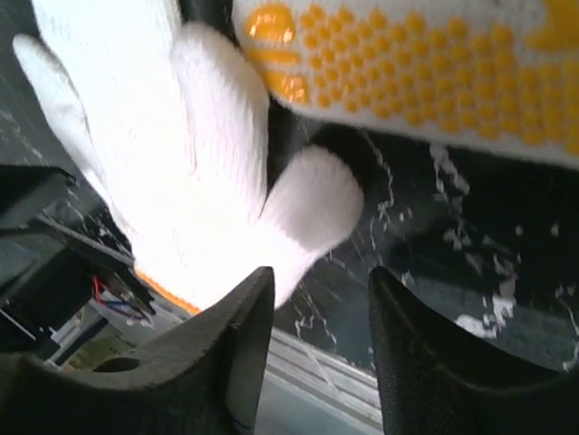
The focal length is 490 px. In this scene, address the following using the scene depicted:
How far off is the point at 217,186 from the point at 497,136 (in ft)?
0.326

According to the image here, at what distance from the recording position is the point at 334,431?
0.377 metres

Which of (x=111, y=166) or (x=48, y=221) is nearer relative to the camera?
(x=111, y=166)

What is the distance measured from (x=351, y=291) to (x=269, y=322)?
0.045 metres

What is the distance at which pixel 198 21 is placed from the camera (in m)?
0.121

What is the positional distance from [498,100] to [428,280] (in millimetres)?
79

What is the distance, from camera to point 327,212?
12.7 cm

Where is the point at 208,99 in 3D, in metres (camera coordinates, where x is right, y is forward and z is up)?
(-0.019, 0.115, 0.028)

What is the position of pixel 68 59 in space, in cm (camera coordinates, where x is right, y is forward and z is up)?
(-7.3, 16.6, 5.3)

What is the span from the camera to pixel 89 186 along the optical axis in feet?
0.976

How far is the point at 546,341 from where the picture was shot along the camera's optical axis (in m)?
0.127

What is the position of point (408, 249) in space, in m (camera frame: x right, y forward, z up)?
(0.034, 0.137, -0.009)

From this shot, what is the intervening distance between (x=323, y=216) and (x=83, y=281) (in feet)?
1.297

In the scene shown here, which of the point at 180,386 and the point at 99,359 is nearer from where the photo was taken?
the point at 180,386

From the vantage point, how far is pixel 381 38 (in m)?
0.080

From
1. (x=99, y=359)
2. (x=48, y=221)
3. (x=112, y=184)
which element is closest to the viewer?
(x=112, y=184)

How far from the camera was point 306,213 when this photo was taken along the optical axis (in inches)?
5.29

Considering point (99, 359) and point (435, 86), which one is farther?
point (99, 359)

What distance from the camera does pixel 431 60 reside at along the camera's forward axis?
2.99 inches

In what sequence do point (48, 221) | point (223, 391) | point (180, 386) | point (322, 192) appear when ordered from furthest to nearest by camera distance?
point (48, 221) → point (322, 192) → point (223, 391) → point (180, 386)

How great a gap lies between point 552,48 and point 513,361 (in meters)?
0.048

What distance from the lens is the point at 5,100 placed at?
0.273 meters

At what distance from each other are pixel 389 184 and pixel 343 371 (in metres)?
0.165
